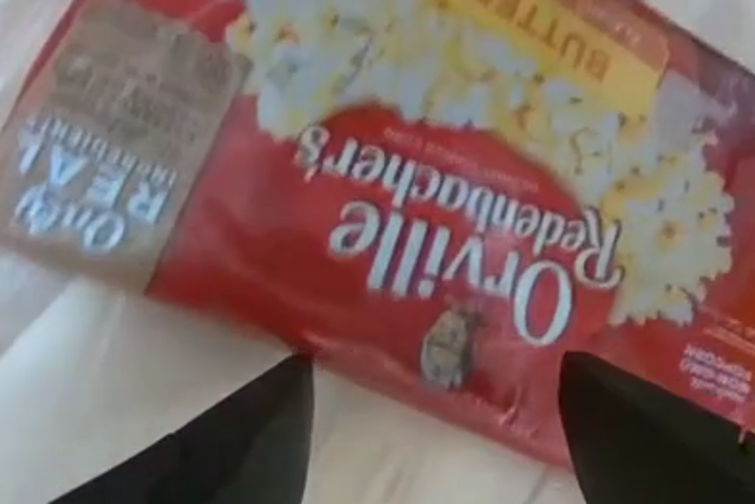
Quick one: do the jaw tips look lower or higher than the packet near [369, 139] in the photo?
Lower.
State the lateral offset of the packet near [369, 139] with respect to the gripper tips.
1.3 cm to the left.
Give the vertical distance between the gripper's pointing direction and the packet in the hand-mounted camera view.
4.0 cm up.
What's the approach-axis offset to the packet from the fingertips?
1.0 cm.
